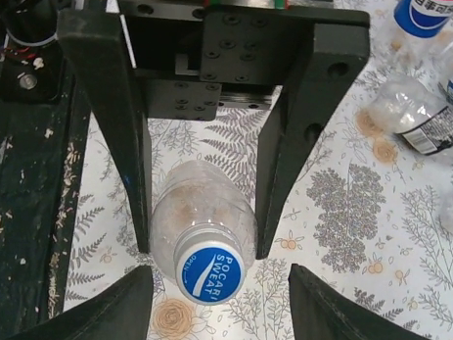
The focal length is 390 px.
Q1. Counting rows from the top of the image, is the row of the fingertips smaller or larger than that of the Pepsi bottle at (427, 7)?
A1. larger

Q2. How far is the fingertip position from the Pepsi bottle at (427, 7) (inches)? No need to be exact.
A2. 16 inches

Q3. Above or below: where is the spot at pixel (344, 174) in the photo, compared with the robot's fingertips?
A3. above

